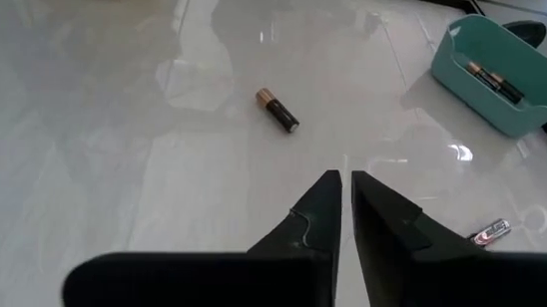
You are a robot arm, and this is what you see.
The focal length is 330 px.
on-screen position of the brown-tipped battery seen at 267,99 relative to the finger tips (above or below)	above
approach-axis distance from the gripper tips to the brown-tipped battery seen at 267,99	19.1 cm
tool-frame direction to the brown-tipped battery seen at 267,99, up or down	down
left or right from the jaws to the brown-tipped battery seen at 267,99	left
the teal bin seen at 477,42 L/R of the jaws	right
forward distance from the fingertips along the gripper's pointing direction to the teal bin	34.6 cm
